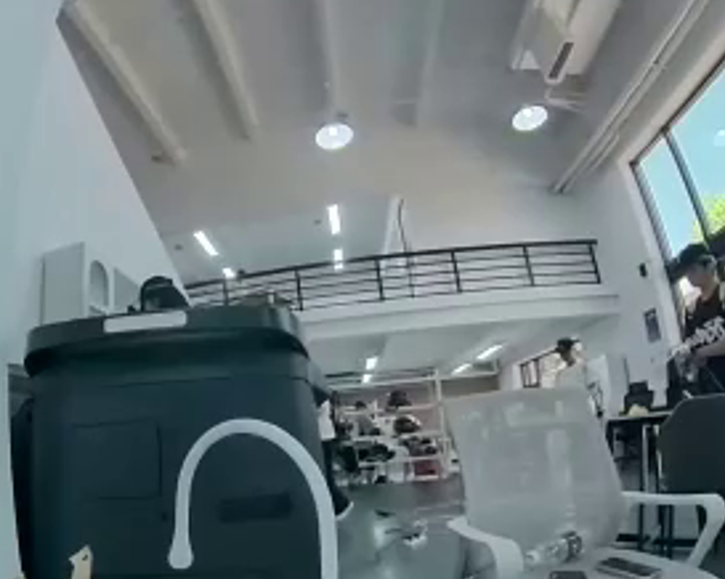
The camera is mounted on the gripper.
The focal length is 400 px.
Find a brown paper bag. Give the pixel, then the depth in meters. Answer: not in frame
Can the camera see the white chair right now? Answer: yes
